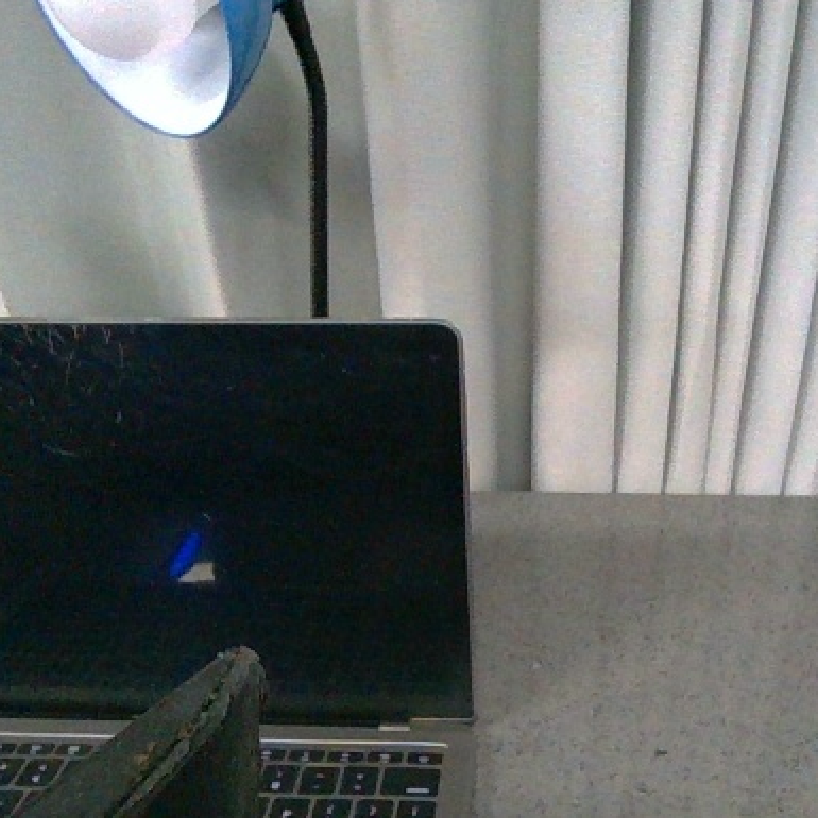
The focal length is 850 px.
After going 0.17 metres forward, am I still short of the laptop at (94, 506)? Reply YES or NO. YES.
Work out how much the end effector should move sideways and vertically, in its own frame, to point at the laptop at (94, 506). Left: 0.198 metres / down: 0.125 metres.
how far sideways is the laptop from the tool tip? Left: 0.198 metres.
